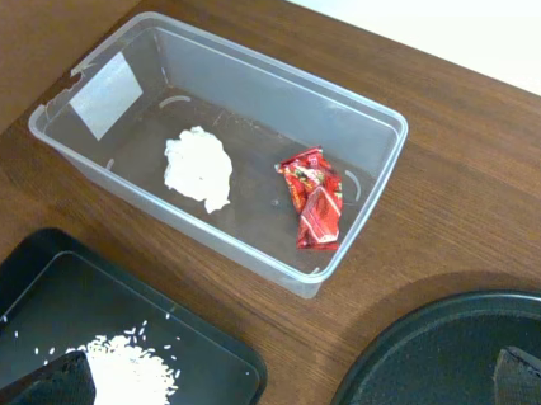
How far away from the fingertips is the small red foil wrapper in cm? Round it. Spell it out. Thirty-four centimetres
